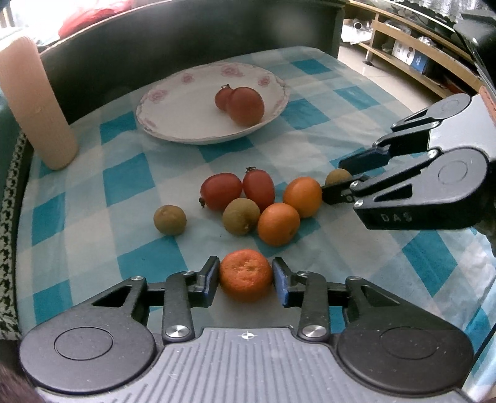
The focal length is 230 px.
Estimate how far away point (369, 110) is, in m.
0.28
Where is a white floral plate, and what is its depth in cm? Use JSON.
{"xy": [155, 102], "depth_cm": 26.2}
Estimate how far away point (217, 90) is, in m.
0.29
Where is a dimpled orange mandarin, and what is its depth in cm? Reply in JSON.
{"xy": [246, 274], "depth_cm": 13.3}
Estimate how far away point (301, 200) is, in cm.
17.4
